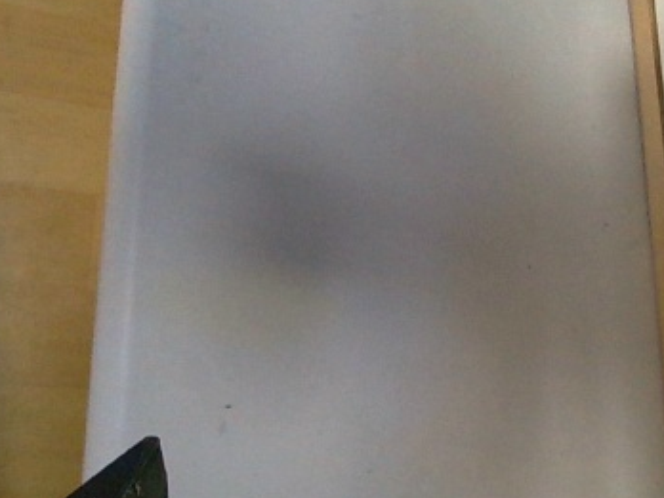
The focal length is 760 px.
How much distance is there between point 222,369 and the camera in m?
0.227

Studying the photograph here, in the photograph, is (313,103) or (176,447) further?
(313,103)

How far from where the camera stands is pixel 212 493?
21.7 cm

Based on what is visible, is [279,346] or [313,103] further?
[313,103]

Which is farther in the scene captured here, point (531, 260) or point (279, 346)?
point (531, 260)

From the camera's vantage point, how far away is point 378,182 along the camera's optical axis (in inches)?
10.16

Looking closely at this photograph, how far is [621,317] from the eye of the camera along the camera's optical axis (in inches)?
10.56

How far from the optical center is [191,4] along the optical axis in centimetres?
25.8

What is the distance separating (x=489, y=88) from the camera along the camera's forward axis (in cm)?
28.0

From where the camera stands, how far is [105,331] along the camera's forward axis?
223 millimetres

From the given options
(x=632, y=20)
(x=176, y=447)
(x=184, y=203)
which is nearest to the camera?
(x=176, y=447)

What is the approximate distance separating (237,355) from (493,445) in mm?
88

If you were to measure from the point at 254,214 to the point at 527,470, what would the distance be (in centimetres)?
12.2

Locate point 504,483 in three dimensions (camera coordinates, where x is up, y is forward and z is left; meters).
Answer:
(-0.076, 0.240, -0.056)

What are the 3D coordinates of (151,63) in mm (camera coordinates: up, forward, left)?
(58, 249, 56)

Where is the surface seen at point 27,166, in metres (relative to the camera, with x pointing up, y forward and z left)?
(0.098, 0.965, 0.367)

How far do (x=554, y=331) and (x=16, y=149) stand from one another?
85.5 centimetres

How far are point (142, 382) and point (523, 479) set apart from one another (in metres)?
0.124

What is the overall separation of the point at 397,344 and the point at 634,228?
0.353 feet

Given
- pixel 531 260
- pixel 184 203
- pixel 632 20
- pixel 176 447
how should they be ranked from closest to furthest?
pixel 176 447, pixel 184 203, pixel 531 260, pixel 632 20

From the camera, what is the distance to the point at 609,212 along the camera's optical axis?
0.917 ft

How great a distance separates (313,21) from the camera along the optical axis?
0.881 ft

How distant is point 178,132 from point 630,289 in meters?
0.169
